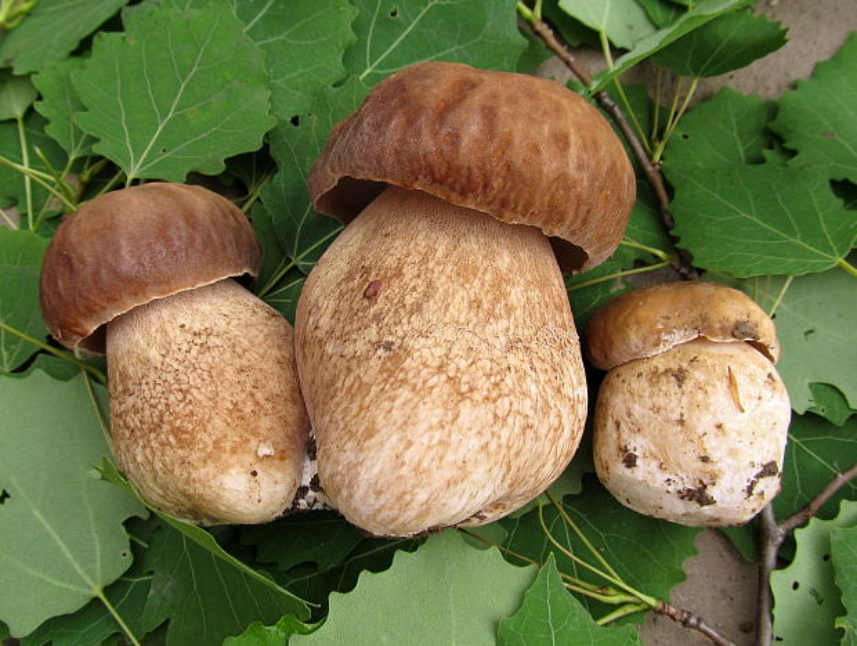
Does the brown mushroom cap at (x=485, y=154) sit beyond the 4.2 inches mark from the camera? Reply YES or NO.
YES
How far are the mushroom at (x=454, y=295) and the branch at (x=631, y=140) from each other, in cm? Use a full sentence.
The straight-line distance between the mushroom at (x=454, y=295) and the branch at (x=631, y=140) is 12 centimeters.
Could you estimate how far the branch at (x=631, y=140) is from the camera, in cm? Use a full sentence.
Along the camera's viewing axis, the branch at (x=631, y=140) is 32 centimeters out.
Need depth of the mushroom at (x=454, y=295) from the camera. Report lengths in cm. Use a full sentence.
Relative to the camera, the mushroom at (x=454, y=295) sits at a depth of 24 centimeters.
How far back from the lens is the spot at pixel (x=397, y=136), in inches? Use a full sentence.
The spot at pixel (x=397, y=136) has a depth from the camera of 9 inches.
